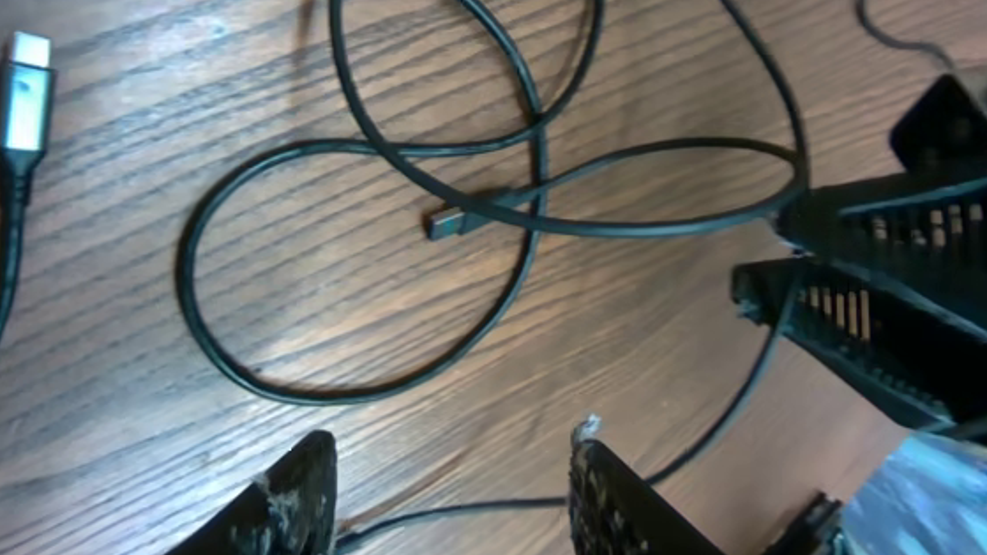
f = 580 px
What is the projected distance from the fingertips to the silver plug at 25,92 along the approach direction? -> The silver plug at 25,92: 0.070m.
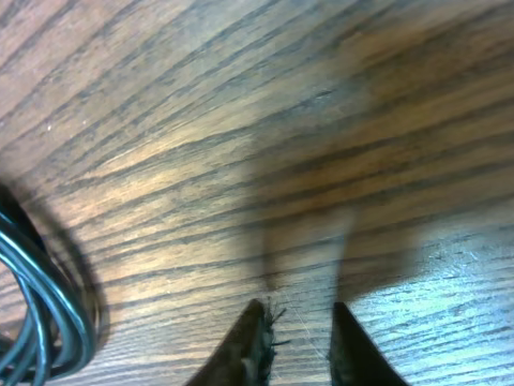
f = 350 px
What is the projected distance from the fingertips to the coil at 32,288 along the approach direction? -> The coil at 32,288: 0.021m.
